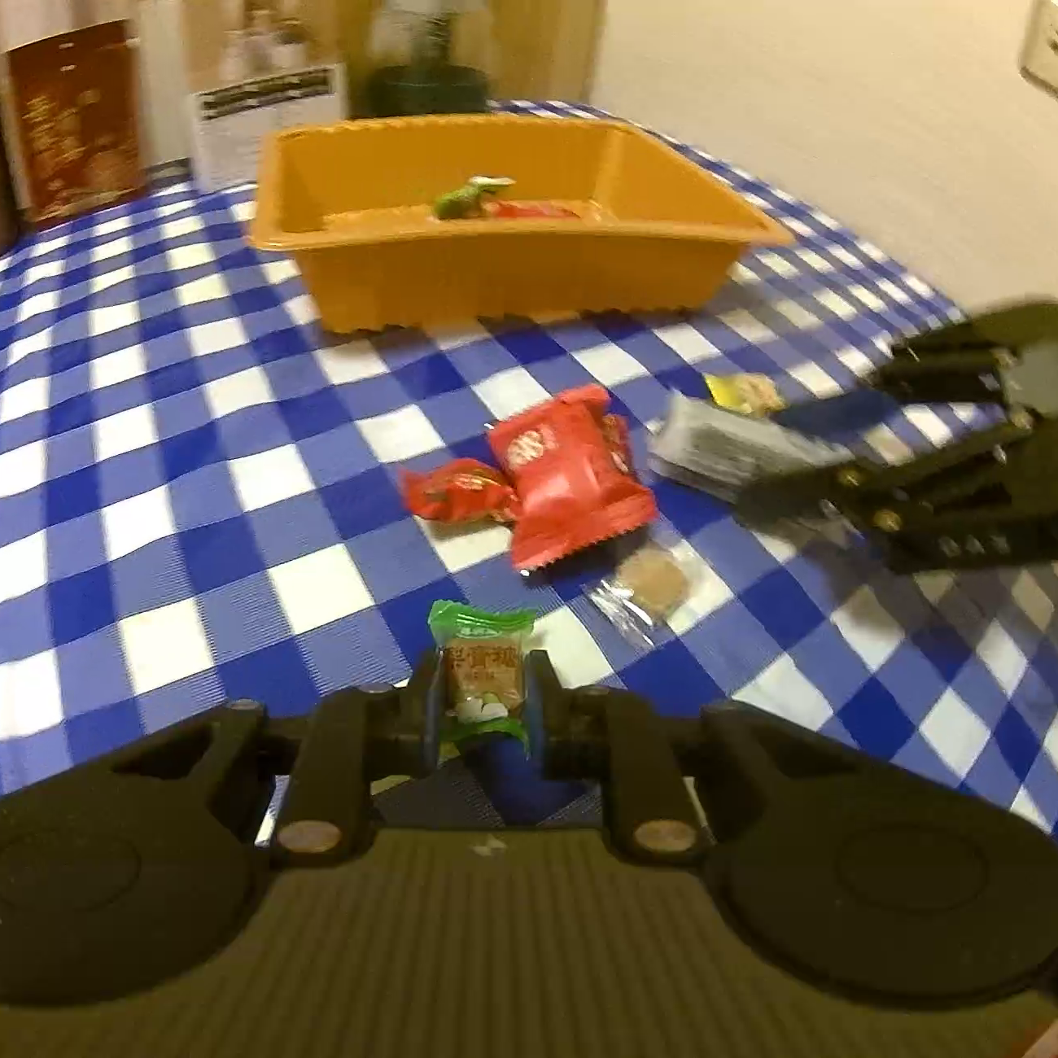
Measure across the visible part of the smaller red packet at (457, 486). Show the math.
Actual size ≈ 2.4 cm
Edges: (456, 459), (459, 525)
Size in the image = √((459 - 456)² + (525 - 459)²) = 66 px
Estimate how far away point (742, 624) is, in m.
0.195
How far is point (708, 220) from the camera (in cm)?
32.4
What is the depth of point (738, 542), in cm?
21.7
